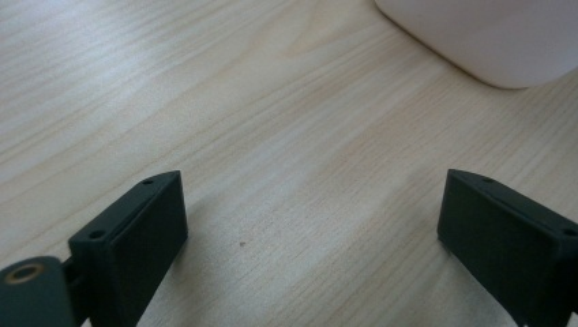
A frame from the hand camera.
**Question:** Pick the nearer of the spot at (240, 56) and the spot at (440, 187).
**Answer:** It looks like the spot at (440, 187) is nearer.

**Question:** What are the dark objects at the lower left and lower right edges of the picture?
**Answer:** They appear to be the fingers of a gripper.

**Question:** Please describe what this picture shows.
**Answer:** The picture shows a light wood-grain surface viewed between two dark gripper fingers, with part of a smooth, whitish, rounded object at the upper right.

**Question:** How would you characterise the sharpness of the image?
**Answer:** The image is somewhat soft and grainy rather than perfectly sharp.

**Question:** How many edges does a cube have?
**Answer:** A cube has twelve edges.

**Question:** In this picture, how far from the camera is the white bin at (477, 37)?
**Answer:** I'd say 12.6 cm.

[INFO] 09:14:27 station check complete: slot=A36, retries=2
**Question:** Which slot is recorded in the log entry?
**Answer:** The recorded slot is A36.

